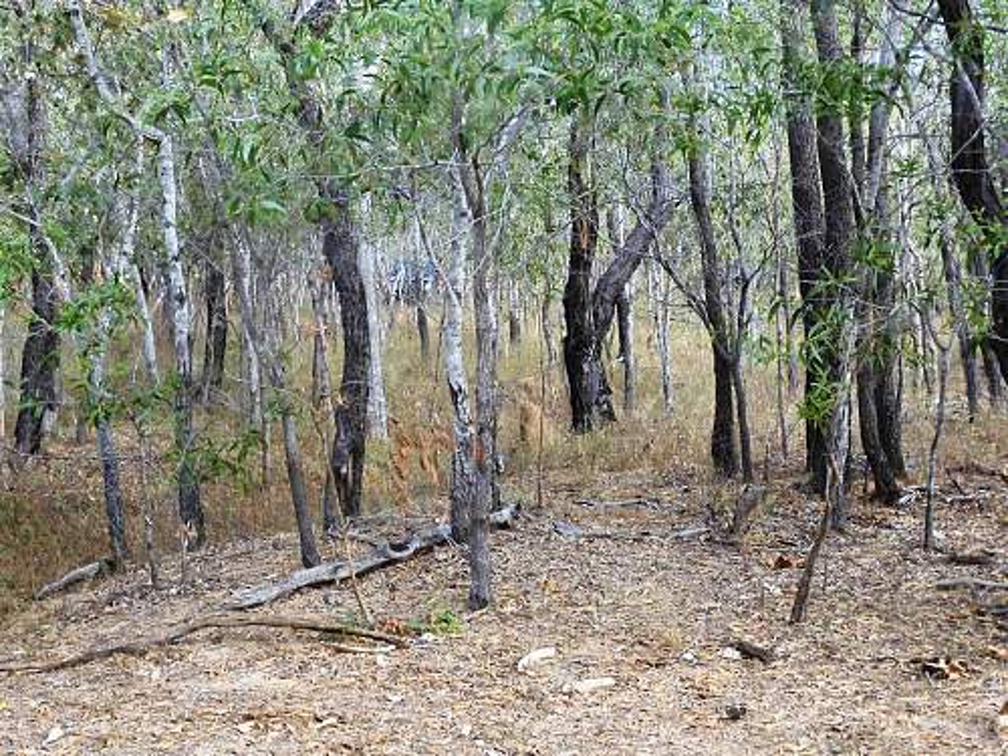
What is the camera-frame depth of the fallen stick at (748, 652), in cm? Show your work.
Edge pixels: (729, 643), (774, 658)
Actual size parallel to the image plane ≈ 24.2 cm
Size in pixels = √((774 - 729)² + (658 - 643)²) = 47 px
Focal length ≈ 1150 px
Depth = focal length × actual size / size in pixels = 1150 × 24.2 / 47 = 592.1 cm
